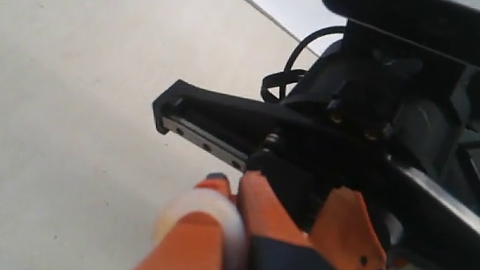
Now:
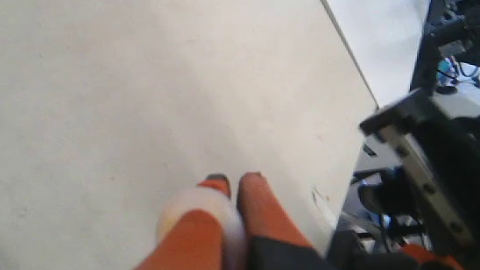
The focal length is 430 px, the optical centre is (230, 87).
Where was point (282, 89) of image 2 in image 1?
[215, 85]
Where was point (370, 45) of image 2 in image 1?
[299, 6]
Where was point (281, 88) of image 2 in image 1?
[213, 85]
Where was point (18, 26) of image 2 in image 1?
out of view
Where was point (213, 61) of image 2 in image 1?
[131, 89]
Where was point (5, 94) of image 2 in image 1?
out of view
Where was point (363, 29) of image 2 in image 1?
out of view
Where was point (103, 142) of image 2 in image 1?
[35, 207]
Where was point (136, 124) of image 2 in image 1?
[65, 178]
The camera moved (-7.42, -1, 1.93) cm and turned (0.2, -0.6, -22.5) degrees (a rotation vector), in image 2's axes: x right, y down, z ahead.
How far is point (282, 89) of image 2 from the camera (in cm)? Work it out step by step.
Same point in image 1: (215, 85)
Lens distortion: small
Without the rotation = (215, 85) rotated by (-0.2, 0.6, 22.5) degrees = (221, 82)
Disparity in x = 221 - 282 = -61 px
Pixels from centre = 221 - 230 = -9 px
Depth = (focal length × move right - pixels from centre × move ahead) / disparity = (430 × (-7.42) - (-9) × 1.93) / (-61) = (-3190.6 - (-17.37)) / (-61) = -3173.23 / (-61) = 52.0 cm
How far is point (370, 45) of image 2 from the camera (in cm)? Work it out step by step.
Same point in image 1: (299, 6)
Lens distortion: small
Without the rotation = (299, 6) rotated by (-0.2, 0.6, 22.5) degrees = (329, 41)
Disparity in x = 329 - 370 = -41 px
Pixels from centre = 329 - 230 = 99 px
Depth = (focal length × move right - pixels from centre × move ahead) / disparity = (430 × (-7.42) - 99 × 1.93) / (-41) = (-3190.6 - 191.07) / (-41) = -3381.67 / (-41) = 82.5 cm
